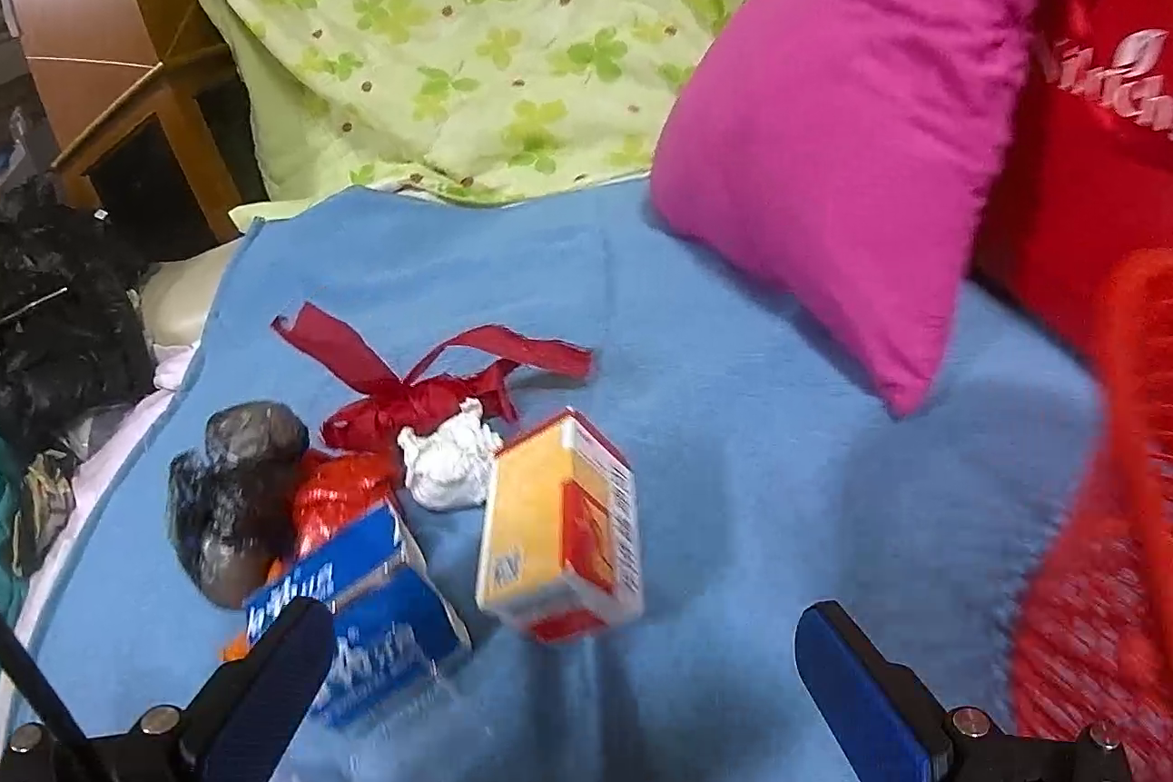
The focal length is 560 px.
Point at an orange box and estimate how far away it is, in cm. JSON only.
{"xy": [561, 524], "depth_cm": 19.8}
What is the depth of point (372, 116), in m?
0.738
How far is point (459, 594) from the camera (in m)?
0.254
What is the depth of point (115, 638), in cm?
29.4
